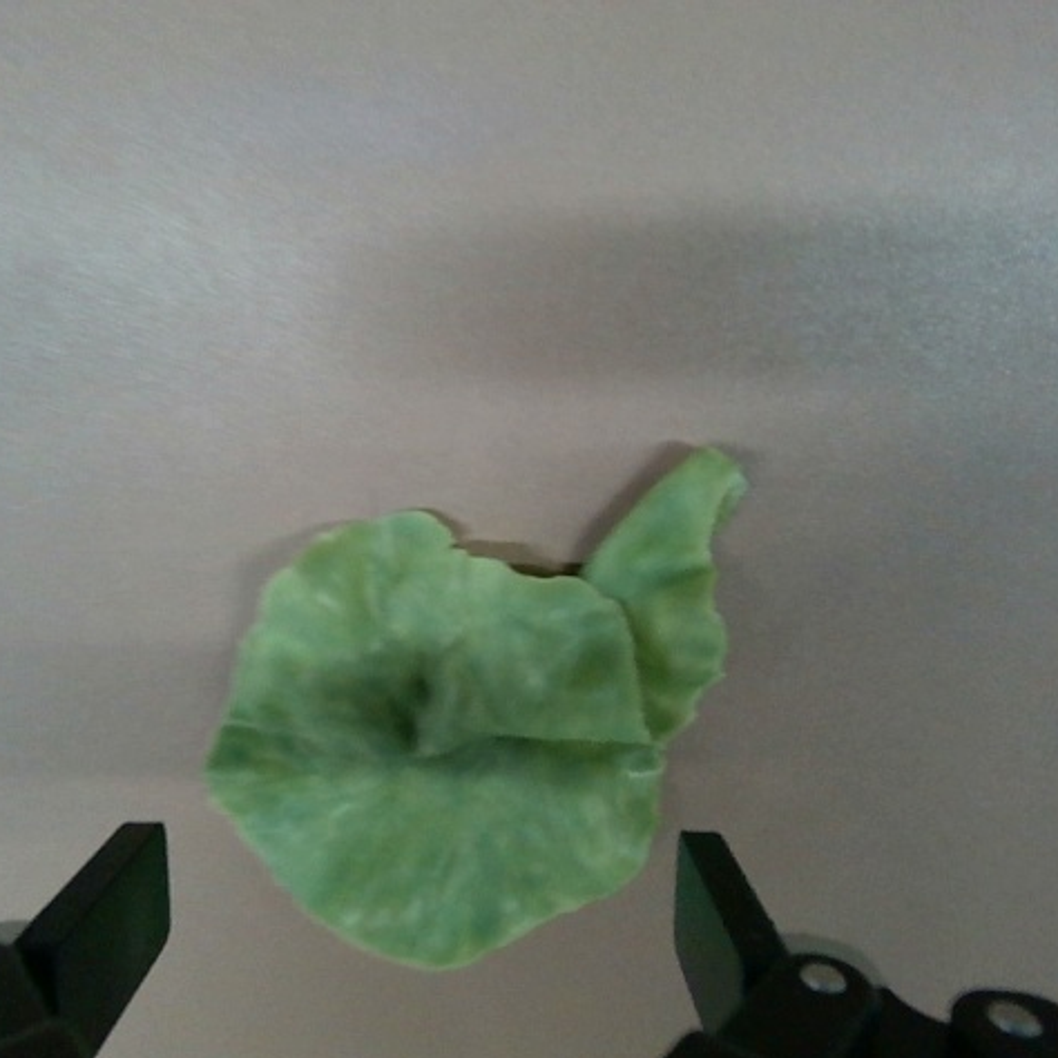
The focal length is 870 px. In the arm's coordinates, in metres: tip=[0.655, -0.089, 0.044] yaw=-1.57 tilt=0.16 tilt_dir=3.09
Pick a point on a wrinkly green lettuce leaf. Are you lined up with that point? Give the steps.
Wrinkly green lettuce leaf: at (438, 757)
Spot straight below the gripper: (435, 760)
Offset right in the picture ~ 0.001 m
Offset up in the picture ~ 0.000 m
Picture right, in the arm's axes = (cos(yaw), sin(yaw)) = (cos(-1.57), sin(-1.57)) = (0.001, -1.000)
Picture up, in the arm's axes = (-sin(yaw), cos(yaw)) = (1.000, 0.001)
Move = offset right * picture right + offset up * picture up = 0.001 * (0.001, -1.000) + 0.000 * (1.000, 0.001) = (0.000, -0.001) m
New position = tip + move = (0.655, -0.089) + (0.000, -0.001) = (0.655, -0.090) m
Length of the move = sqrt(0.000**2 + (-0.001)**2) = 0.001 m
Lined up (within 0.02 m)? 0.001 < 0.02, so yes
